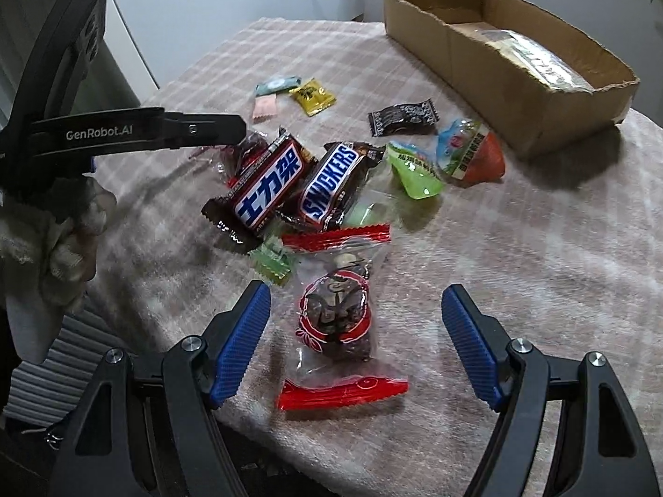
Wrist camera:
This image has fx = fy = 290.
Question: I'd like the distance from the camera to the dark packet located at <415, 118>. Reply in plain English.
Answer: The camera sees the dark packet located at <415, 118> at a depth of 20.2 centimetres.

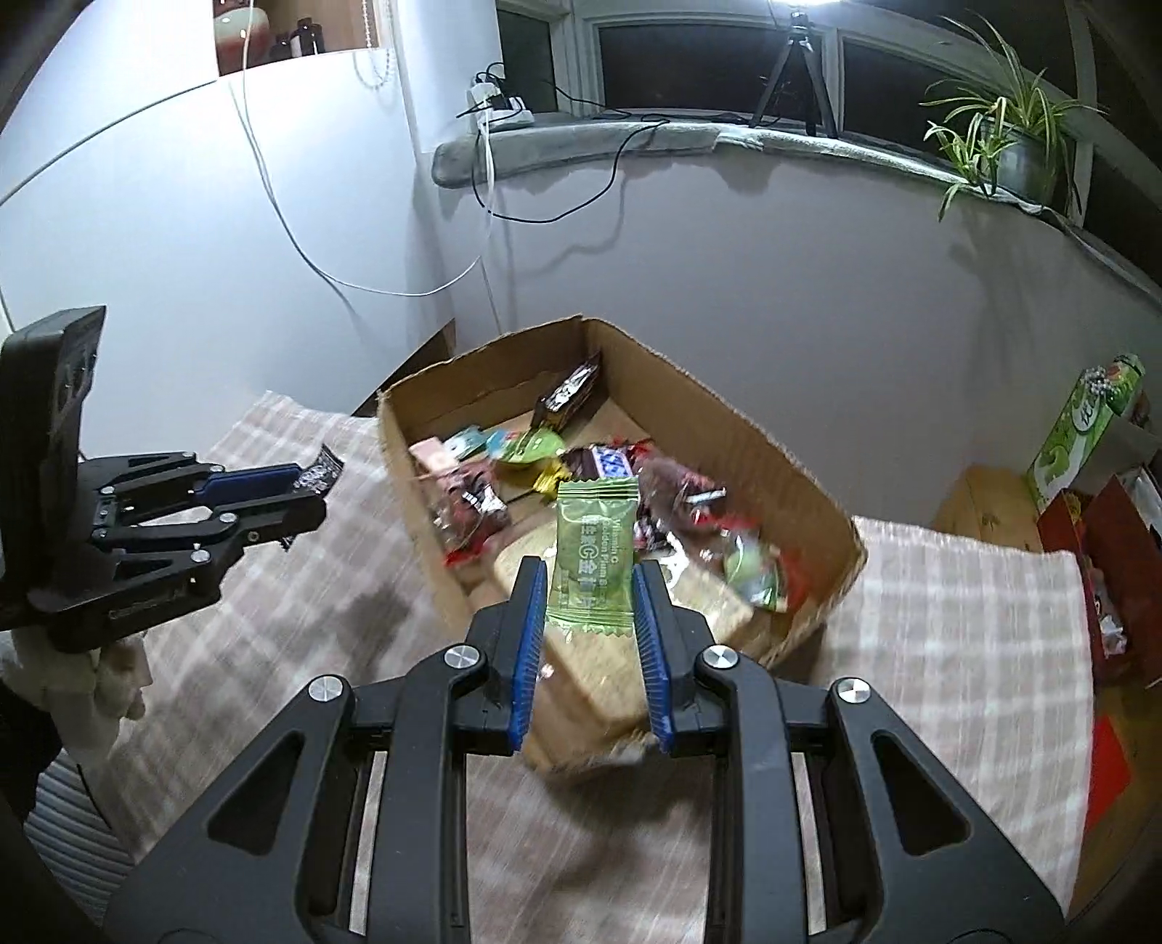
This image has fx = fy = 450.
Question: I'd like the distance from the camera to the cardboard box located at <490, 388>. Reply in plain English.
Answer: The camera sees the cardboard box located at <490, 388> at a depth of 32.3 centimetres.

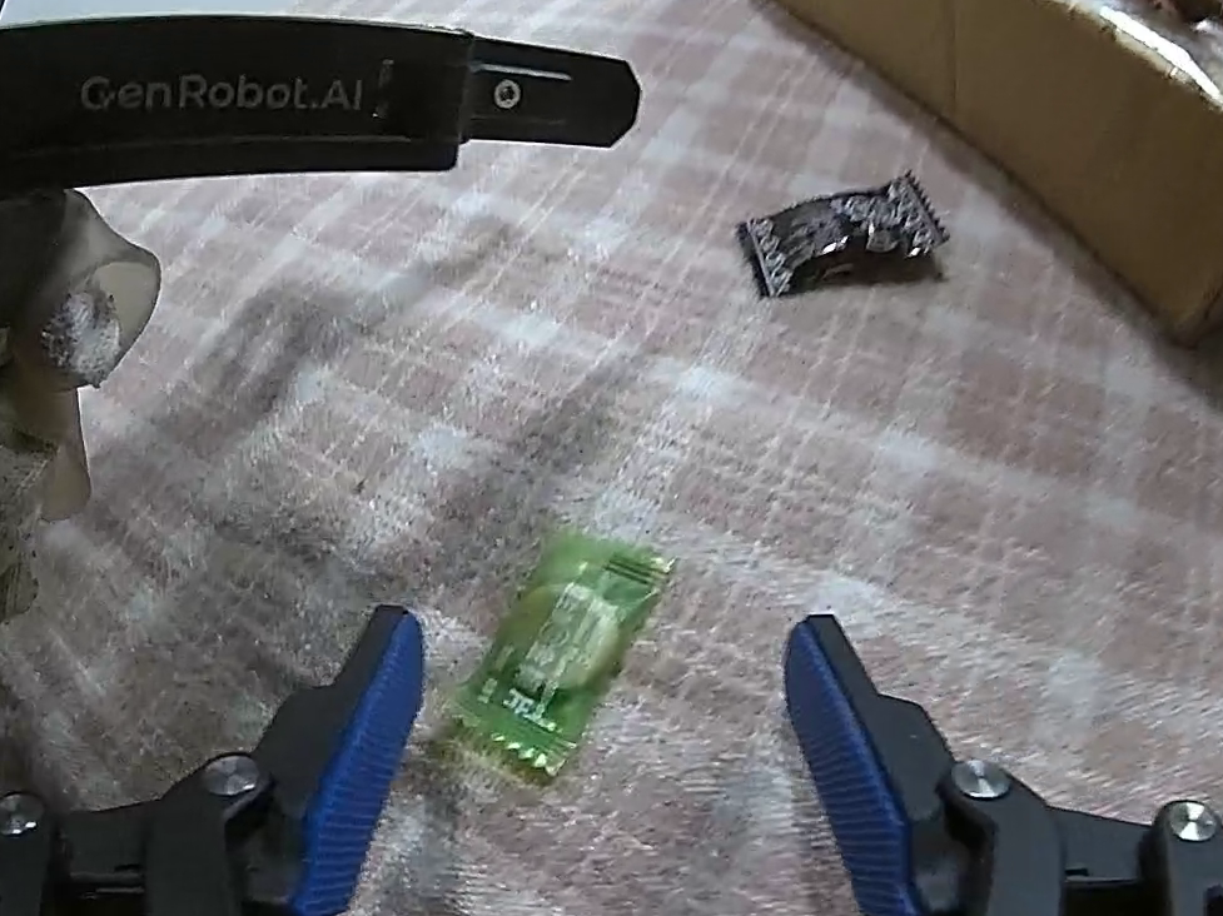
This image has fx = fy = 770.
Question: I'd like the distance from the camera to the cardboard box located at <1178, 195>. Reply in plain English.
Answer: The camera sees the cardboard box located at <1178, 195> at a depth of 13.4 centimetres.

